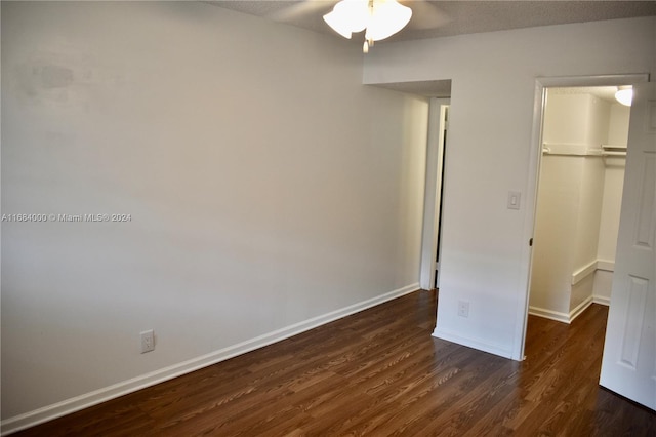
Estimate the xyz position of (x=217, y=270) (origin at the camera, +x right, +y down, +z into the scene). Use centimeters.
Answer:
(-74, 35, 316)

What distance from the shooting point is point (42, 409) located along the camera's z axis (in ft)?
7.95

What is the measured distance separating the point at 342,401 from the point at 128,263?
4.87 feet

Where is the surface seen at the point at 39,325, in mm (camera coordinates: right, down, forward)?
(-1457, 541, 2371)

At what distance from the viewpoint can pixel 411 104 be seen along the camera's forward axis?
4.65 meters

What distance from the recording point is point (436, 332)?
3871 mm

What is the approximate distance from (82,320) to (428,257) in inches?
139

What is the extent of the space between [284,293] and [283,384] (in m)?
0.82

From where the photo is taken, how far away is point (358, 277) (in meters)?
4.35

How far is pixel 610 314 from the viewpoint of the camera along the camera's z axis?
2.96 m

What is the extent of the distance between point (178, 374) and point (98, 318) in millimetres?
681

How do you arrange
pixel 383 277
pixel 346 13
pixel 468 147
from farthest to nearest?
pixel 383 277 > pixel 468 147 > pixel 346 13

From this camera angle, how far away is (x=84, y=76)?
7.86 ft

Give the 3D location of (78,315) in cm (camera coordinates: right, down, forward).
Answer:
(-133, 52, 251)

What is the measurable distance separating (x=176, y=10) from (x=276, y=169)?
1211 millimetres

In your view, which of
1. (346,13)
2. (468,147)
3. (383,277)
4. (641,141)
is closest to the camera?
(346,13)

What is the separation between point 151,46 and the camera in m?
2.64

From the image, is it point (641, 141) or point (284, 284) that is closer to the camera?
point (641, 141)

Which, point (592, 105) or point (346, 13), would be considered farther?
point (592, 105)

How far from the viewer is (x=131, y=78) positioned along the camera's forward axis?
2.58 m

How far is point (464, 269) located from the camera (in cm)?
369

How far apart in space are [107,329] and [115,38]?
5.21 feet

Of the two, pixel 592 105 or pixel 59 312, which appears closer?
pixel 59 312
